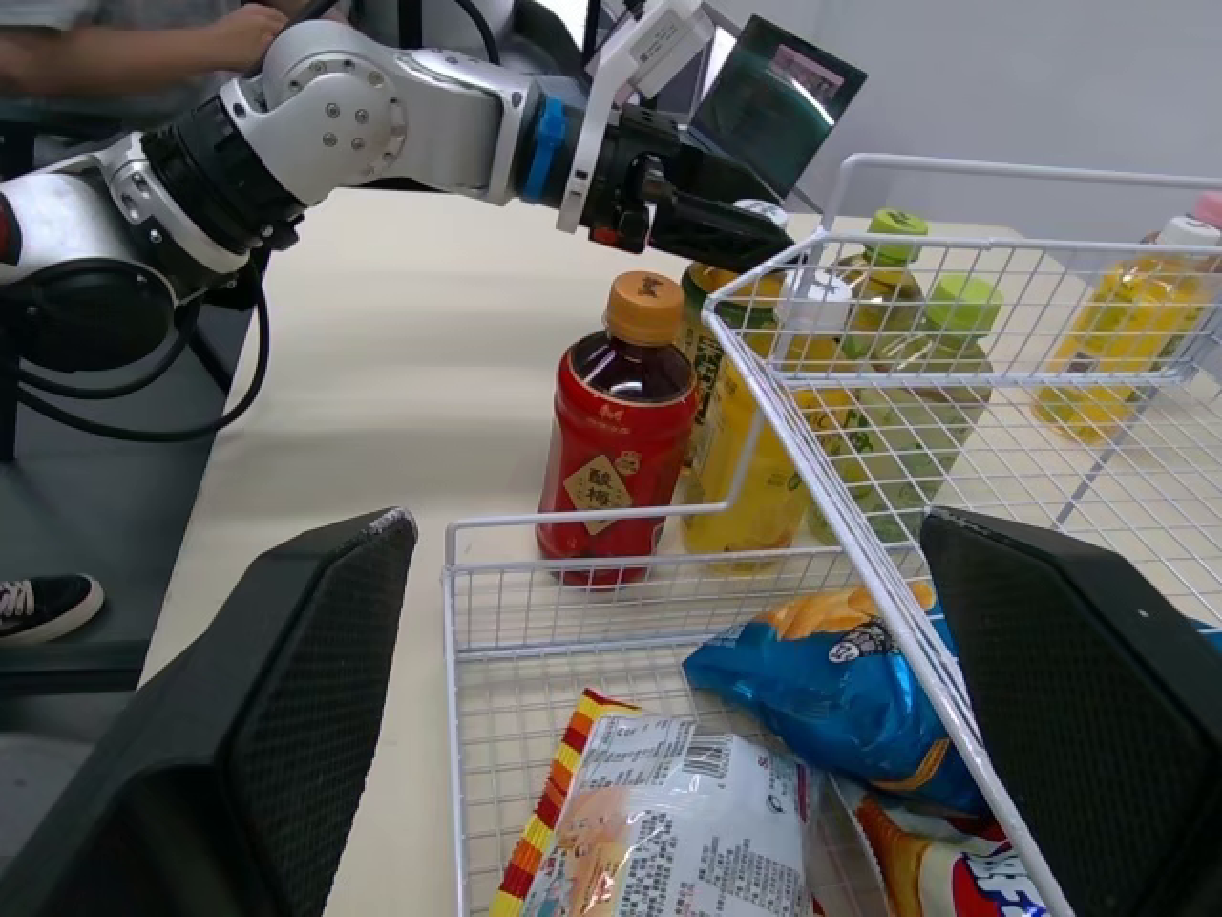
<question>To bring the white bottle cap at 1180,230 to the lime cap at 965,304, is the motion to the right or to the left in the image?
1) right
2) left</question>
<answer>2</answer>
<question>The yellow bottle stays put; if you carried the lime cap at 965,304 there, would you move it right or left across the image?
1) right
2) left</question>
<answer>1</answer>
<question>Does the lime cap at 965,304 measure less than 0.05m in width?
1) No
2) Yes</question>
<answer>2</answer>
